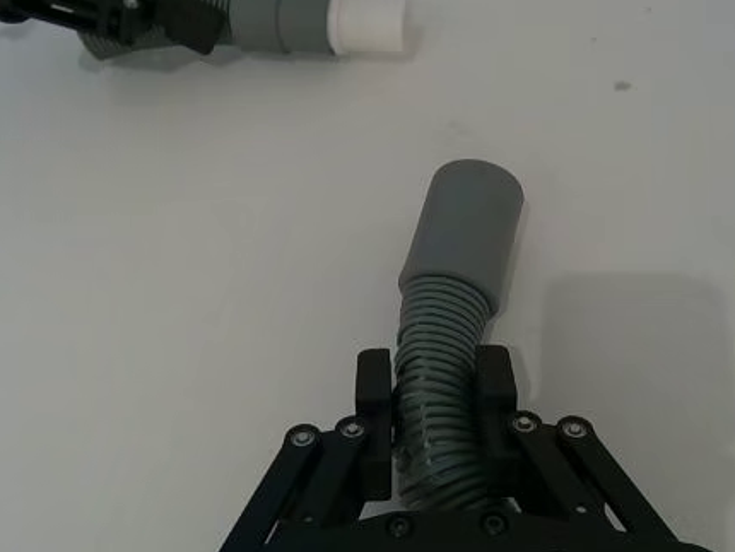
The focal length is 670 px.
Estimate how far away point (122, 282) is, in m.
0.212
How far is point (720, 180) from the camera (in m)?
0.192
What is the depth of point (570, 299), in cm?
18.1
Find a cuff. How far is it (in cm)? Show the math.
Pixel: (467, 226)
Endpoints: (419, 218), (513, 245)
Size in pixels = sqrt((513 - 419)^2 + (245 - 218)^2) = 98 px
Actual size ≈ 2.6 cm
Distance from the camera = focal length * actual size / size in pixels = 670 * 2.6 / 98 = 17.8 cm
